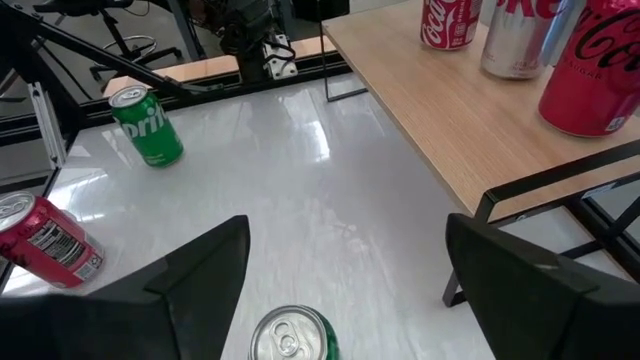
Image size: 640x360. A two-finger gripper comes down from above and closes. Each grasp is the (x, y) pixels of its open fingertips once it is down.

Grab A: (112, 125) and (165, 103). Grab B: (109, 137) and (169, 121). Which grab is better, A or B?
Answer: A

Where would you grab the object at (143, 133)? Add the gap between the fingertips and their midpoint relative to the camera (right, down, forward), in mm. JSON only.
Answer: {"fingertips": [[110, 125], [165, 101]], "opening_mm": 86, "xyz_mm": [-272, -102, 490]}

